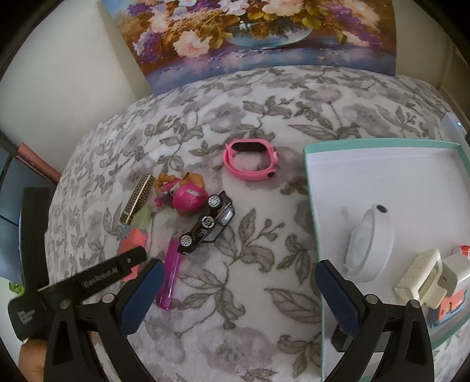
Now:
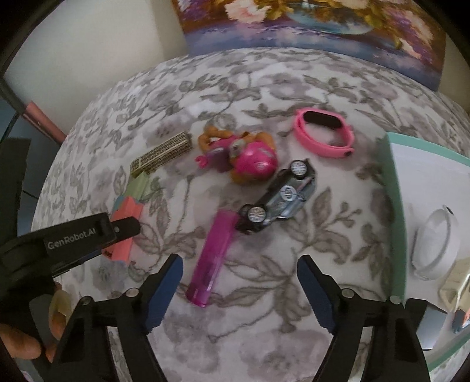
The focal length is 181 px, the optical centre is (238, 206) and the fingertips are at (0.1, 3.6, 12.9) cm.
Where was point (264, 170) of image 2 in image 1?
[192, 206]
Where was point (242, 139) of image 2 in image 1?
[180, 181]
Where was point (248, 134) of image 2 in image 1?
[188, 174]
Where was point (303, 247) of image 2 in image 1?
[233, 261]
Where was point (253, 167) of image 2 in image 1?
[184, 205]
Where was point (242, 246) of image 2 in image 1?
[190, 263]
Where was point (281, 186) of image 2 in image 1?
[203, 217]
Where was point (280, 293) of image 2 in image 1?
[219, 298]
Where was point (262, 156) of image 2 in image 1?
[189, 196]
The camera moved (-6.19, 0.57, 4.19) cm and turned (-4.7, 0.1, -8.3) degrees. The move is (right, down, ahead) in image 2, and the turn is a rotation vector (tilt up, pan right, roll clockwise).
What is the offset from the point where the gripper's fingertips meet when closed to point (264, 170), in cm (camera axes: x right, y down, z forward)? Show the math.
Same point in image 1: (192, 206)
Lens distortion: small
Corrected for the turn = (192, 206) rotated by (4.7, -0.1, 8.3) degrees = (193, 184)
Disparity in x = 193 - 264 = -71 px
Pixels from centre = 193 - 238 = -45 px
Depth = (focal length * move right - pixels from centre * move ahead) / disparity = (181 * (-6.19) - (-45) * 4.19) / (-71) = (-1120.39 - (-188.55)) / (-71) = -931.84 / (-71) = 13.1 cm
Right of the camera = (x - centre x) * depth / focal length = (264 - 238) * 13.1 / 181 = 1.9 cm
Down from the camera = (y - centre y) * depth / focal length = (170 - 206) * 13.1 / 181 = -2.6 cm
Offset = (right, down, depth) - fingertips = (1.9, -2.6, 13.1) - (0.1, 3.6, 12.9) = (1.8, -6.2, 0.2) cm
Between the fingers? no
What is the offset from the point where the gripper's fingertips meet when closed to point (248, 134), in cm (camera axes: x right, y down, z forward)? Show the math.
Same point in image 1: (188, 174)
Lens distortion: small
Corrected for the turn = (188, 174) rotated by (4.7, -0.1, 8.3) degrees = (193, 151)
Disparity in x = 193 - 248 = -55 px
Pixels from centre = 193 - 238 = -45 px
Depth = (focal length * move right - pixels from centre * move ahead) / disparity = (181 * (-6.19) - (-45) * 4.19) / (-55) = (-1120.39 - (-188.55)) / (-55) = -931.84 / (-55) = 16.9 cm
Right of the camera ~ 1.0 cm
Down from the camera ~ -7.2 cm
Offset = (right, down, depth) - fingertips = (1.0, -7.2, 16.9) - (0.1, 3.6, 12.9) = (0.9, -10.8, 4.0) cm
Between the fingers? no
